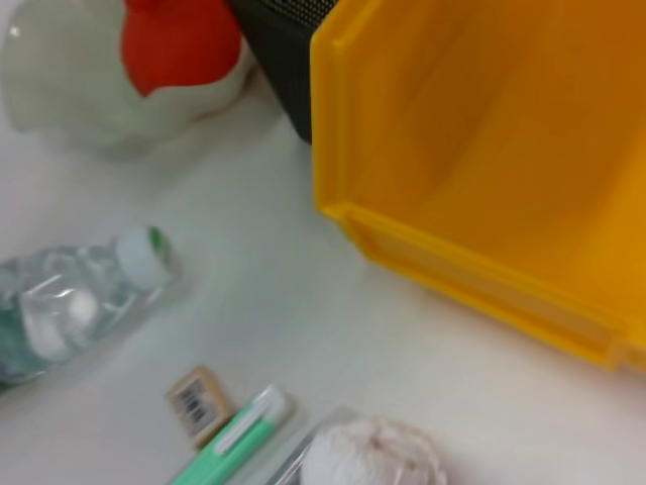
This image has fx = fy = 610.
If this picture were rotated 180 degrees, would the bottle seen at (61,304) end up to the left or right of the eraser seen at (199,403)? right
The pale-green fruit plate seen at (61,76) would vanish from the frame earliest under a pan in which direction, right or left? right
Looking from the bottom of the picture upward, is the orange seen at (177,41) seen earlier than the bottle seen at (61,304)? no
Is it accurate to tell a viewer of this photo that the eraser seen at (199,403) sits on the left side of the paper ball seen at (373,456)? yes
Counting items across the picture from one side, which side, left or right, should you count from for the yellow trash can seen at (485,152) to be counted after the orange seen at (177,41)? left
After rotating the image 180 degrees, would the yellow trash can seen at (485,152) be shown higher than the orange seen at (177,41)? yes
